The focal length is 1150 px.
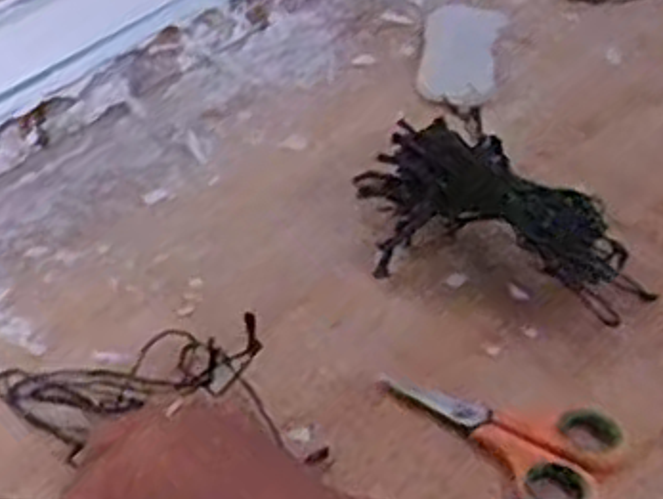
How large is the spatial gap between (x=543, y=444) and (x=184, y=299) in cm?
20.3

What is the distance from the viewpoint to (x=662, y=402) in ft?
1.79

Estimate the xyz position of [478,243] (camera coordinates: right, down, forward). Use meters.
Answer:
(0.078, -0.003, 0.610)

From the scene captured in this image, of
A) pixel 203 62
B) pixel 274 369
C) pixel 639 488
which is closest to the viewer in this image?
pixel 639 488

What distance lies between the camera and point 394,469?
528 mm

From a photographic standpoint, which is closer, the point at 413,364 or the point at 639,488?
the point at 639,488

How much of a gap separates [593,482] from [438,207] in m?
0.17

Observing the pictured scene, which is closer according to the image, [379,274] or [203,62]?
[379,274]

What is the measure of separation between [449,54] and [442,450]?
319mm

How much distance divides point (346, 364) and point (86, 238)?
181 millimetres

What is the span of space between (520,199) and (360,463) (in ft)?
0.53

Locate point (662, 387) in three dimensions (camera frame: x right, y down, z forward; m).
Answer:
(0.159, 0.066, 0.553)

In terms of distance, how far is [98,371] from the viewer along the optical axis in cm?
57.5

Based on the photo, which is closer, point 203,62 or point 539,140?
point 539,140

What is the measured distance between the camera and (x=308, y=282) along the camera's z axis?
61.9 cm

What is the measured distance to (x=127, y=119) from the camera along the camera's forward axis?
0.73m

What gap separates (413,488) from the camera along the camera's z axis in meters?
0.52

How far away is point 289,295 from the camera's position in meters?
0.61

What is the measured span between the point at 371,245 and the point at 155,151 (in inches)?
6.48

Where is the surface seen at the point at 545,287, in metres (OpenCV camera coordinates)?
(0.111, 0.020, 0.596)

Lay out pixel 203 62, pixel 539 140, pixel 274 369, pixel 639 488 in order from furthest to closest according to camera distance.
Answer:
pixel 203 62 → pixel 539 140 → pixel 274 369 → pixel 639 488

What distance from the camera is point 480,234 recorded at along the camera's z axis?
0.61 meters

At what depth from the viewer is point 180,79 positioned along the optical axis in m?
0.76
